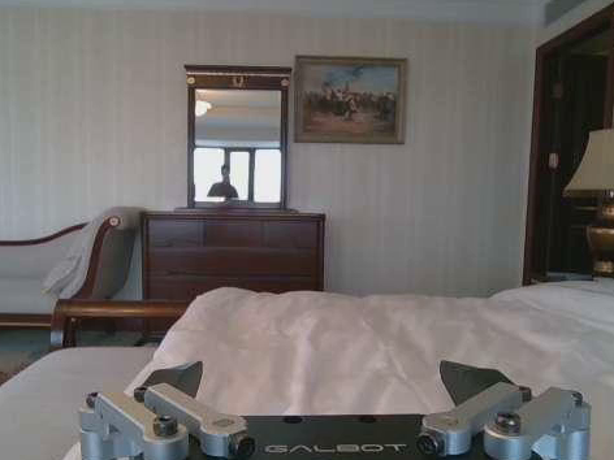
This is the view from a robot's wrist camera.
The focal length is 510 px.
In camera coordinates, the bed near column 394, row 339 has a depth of 116cm.
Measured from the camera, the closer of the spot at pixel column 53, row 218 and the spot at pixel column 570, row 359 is the spot at pixel column 570, row 359.
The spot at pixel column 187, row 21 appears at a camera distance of 359cm.
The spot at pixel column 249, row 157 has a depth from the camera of 366cm.
